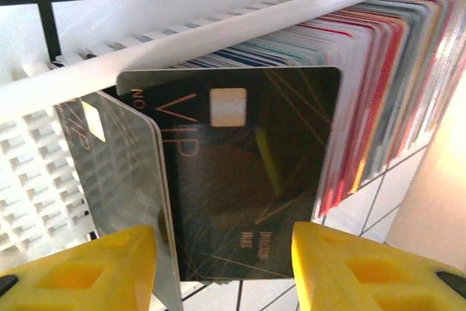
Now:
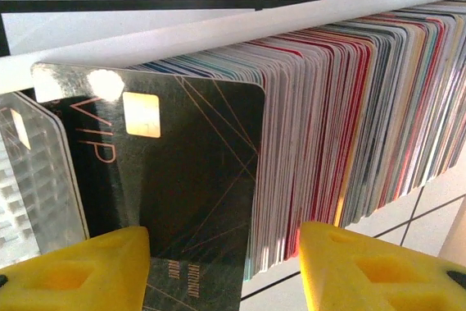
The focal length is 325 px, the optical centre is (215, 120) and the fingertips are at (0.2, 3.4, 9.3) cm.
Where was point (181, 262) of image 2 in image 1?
[254, 232]
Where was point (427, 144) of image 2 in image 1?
[425, 105]
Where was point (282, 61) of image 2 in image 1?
[338, 42]
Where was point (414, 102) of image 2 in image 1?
[423, 70]
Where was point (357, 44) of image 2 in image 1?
[391, 23]
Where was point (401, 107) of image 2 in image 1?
[414, 75]
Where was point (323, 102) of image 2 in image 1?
[362, 77]
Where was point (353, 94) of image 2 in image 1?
[384, 68]
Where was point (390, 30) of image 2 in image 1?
[413, 8]
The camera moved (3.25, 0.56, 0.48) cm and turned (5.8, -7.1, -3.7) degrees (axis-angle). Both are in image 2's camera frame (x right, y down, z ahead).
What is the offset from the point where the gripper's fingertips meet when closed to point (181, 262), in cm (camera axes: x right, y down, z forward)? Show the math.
Same point in image 1: (254, 232)
Lens distortion: small
Without the rotation = (254, 232) rotated by (-5.8, 7.1, 3.7) degrees = (289, 277)
Parallax in x = 289 - 181 = 108 px
Pixels from centre = 289 - 215 = 74 px
Depth = (focal length * move right - pixels from centre * move ahead) / parallax = (325 * 3.25 - 74 * 0.48) / 108 = (1056.25 - 35.52) / 108 = 1020.73 / 108 = 9.5 cm
Right of the camera = (x - centre x) * depth / focal length = (181 - 215) * 9.5 / 325 = -1.0 cm
Down from the camera = (y - centre y) * depth / focal length = (262 - 120) * 9.5 / 325 = 4.2 cm
Offset = (right, down, depth) - fingertips = (-1.0, 4.2, 9.5) - (0.2, 3.4, 9.3) = (-1.2, 0.8, 0.2) cm
Between the fingers? yes
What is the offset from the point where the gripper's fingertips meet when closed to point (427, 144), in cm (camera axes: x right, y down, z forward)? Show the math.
Same point in image 1: (425, 105)
Lens distortion: small
Without the rotation = (425, 105) rotated by (-5.8, 7.1, 3.7) degrees = (488, 154)
Parallax in x = 488 - 427 = 61 px
Pixels from centre = 488 - 215 = 273 px
Depth = (focal length * move right - pixels from centre * move ahead) / parallax = (325 * 3.25 - 273 * 0.48) / 61 = (1056.25 - 131.04) / 61 = 925.21 / 61 = 15.2 cm
Right of the camera: about 10.1 cm
Down from the camera: about 1.1 cm
Offset = (right, down, depth) - fingertips = (10.1, 1.1, 15.2) - (0.2, 3.4, 9.3) = (9.9, -2.3, 5.9) cm
Between the fingers? no
